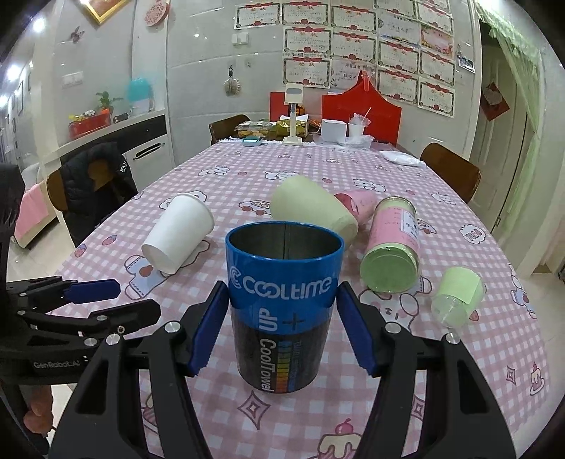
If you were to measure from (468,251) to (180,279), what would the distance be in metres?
0.453

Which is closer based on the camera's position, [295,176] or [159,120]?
[295,176]

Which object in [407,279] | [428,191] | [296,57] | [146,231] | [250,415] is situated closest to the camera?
[250,415]

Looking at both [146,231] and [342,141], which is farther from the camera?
[342,141]

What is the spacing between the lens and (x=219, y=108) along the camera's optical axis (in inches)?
46.90

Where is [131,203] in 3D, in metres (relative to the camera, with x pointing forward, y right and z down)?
(0.379, -0.314, -0.057)

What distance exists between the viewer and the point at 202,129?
4.232 ft

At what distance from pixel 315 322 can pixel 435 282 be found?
228 mm

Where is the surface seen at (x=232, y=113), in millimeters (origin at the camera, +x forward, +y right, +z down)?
(1206, -306, -733)

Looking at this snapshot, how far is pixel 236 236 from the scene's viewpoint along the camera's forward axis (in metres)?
0.125

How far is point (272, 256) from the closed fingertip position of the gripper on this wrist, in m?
0.029

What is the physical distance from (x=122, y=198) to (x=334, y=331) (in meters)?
1.161

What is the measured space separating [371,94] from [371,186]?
2.282 feet

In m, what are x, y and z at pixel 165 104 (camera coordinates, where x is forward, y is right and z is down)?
(1.186, -0.810, -0.885)

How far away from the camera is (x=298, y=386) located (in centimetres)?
11.9

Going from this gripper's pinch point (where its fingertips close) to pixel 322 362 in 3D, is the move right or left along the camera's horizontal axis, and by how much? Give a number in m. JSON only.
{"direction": "right", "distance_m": 0.035}

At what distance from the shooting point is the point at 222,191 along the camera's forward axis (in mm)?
423

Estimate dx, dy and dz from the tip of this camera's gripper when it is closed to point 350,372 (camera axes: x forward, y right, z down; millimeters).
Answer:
(24, 59, 86)

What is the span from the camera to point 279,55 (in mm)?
950

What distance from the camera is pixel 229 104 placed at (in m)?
1.169

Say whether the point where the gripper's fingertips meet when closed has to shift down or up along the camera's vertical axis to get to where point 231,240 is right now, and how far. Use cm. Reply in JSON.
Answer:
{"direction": "up", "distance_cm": 3.1}

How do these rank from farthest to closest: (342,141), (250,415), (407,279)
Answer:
(342,141) → (407,279) → (250,415)

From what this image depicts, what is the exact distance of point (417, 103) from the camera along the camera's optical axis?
94.4cm

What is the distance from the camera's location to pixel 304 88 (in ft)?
3.449

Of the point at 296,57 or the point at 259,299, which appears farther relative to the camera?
the point at 296,57

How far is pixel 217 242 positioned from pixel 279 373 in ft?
0.702

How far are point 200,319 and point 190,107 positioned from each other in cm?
153.1
